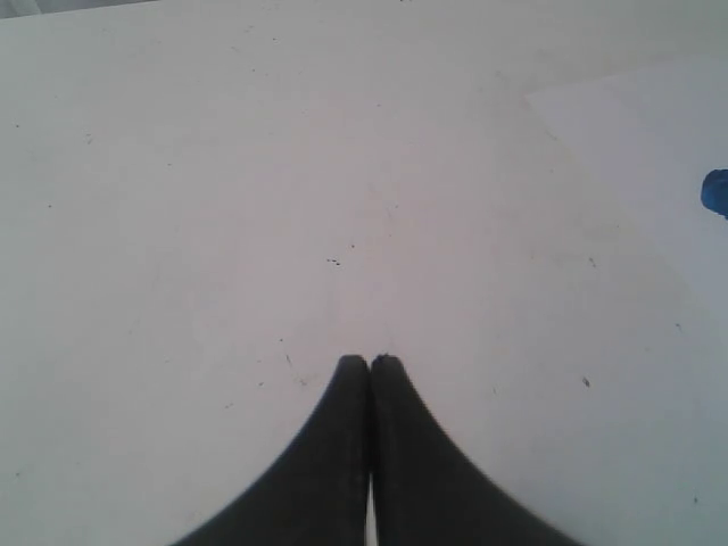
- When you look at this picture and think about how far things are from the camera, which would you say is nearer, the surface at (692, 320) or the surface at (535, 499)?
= surface at (535, 499)
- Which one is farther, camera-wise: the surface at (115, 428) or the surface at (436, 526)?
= surface at (115, 428)
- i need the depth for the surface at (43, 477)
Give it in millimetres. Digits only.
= 217
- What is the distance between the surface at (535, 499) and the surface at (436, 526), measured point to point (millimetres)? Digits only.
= 149
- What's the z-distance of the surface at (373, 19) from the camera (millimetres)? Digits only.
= 540
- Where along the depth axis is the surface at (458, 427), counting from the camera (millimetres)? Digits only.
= 214
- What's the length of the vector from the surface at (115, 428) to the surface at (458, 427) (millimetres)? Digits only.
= 138
